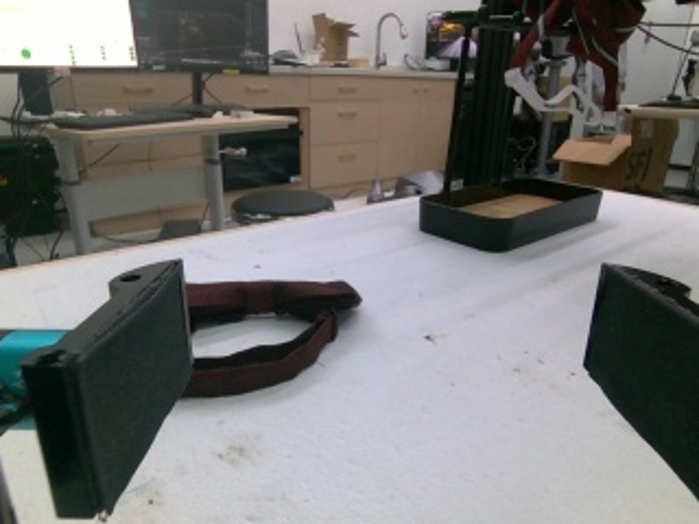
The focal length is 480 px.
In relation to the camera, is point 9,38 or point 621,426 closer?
point 621,426

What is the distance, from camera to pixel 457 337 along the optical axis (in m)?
0.269

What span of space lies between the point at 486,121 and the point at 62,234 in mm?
2105

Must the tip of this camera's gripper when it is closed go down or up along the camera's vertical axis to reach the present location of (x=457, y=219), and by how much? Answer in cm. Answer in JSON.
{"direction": "up", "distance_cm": 4.5}

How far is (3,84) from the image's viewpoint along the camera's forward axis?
7.966 feet

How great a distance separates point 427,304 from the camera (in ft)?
1.012

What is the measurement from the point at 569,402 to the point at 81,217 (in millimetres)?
1765

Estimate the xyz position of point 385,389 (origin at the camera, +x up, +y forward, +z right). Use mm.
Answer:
(-60, 222, 17)

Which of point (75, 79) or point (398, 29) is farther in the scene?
point (398, 29)

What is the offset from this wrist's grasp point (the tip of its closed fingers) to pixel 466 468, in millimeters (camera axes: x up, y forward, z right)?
(-70, 64, 36)

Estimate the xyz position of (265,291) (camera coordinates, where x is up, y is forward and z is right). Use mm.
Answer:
(-17, 279, -50)

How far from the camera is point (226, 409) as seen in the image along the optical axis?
0.677 feet

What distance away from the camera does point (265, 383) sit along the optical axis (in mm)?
219

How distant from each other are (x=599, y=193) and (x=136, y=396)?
1.700 feet

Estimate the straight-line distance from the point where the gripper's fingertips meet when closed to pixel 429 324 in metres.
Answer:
0.176

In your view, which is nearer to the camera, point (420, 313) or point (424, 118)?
point (420, 313)

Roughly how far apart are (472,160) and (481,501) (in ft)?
6.454

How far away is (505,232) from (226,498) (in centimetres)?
31.2

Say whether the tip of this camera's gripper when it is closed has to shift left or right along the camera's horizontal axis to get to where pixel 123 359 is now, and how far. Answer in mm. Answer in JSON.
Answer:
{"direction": "left", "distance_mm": 41}

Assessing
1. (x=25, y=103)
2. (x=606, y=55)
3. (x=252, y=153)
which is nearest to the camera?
(x=606, y=55)

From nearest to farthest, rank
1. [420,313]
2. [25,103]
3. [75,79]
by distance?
[420,313] → [25,103] → [75,79]

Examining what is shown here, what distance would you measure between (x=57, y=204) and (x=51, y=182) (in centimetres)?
11.4

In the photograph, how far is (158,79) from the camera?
2304 mm

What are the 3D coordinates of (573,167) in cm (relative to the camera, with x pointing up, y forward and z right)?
(43.3, 217.1, 101.9)

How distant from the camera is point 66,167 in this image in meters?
1.561

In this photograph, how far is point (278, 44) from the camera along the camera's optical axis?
304.6 cm

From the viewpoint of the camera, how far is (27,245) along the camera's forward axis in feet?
7.205
